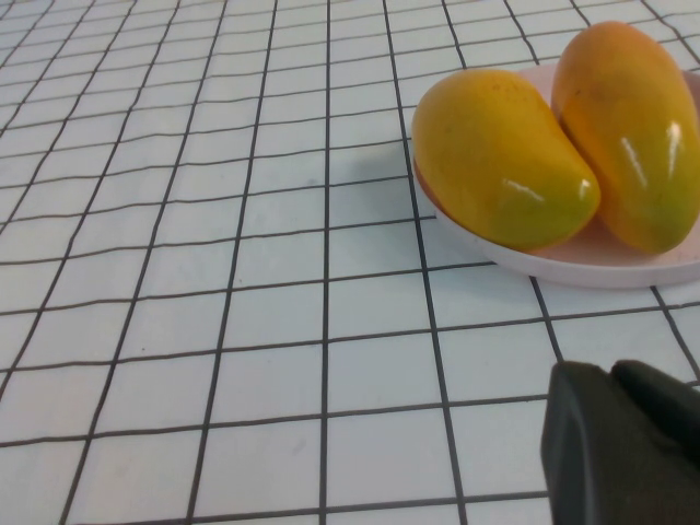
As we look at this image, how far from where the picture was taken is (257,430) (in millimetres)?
263

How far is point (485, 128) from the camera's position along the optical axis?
0.29 m

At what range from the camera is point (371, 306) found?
0.998ft

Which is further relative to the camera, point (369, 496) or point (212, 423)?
point (212, 423)

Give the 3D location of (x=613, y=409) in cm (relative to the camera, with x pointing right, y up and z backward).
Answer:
(3.8, -2.0, -9.4)

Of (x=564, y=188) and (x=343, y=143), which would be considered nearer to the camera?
(x=564, y=188)

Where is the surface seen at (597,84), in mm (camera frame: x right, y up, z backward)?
(111, 82, -293)

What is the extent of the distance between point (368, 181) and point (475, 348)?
138mm

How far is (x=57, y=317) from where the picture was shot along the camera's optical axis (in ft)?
1.08

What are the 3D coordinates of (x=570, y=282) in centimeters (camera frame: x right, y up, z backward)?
(9.8, -0.5, -29.0)

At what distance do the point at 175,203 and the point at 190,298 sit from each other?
8.5 cm

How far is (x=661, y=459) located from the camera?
8.3 centimetres

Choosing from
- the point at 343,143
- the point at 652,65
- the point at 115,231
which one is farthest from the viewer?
the point at 343,143

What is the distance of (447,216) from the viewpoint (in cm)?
31.1

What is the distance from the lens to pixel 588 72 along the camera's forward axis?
0.30m

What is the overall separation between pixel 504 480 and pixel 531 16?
391 mm

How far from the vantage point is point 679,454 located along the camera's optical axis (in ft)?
0.27

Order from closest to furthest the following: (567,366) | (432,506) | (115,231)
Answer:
1. (567,366)
2. (432,506)
3. (115,231)

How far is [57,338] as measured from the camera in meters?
0.32

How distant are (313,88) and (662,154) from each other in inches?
10.54

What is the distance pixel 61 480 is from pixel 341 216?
0.604ft

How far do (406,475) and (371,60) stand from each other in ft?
1.12

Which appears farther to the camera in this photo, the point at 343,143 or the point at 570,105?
the point at 343,143
